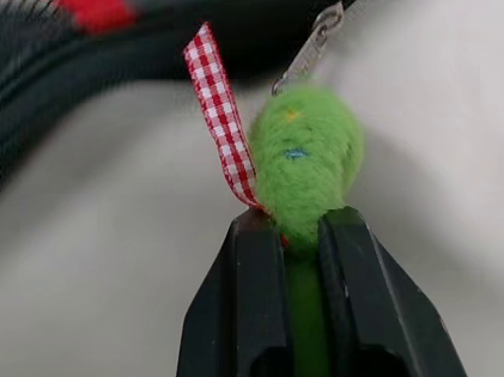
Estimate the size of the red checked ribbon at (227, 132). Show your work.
Physical size ≈ 3.6 cm
Endpoints: (195, 36), (252, 206)
Size in pixels = sqrt((252 - 195)^2 + (206 - 36)^2) = 179 px
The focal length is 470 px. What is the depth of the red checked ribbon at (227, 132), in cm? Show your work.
Distance from the camera = focal length * physical size / size in pixels = 470 * 3.6 / 179 = 9.5 cm
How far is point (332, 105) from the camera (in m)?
0.098
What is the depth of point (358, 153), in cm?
10.2
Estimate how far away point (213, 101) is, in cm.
9.6
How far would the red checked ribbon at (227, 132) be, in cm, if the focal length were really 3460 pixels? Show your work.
Distance from the camera = focal length * physical size / size in pixels = 3460 * 3.6 / 179 = 69.6 cm
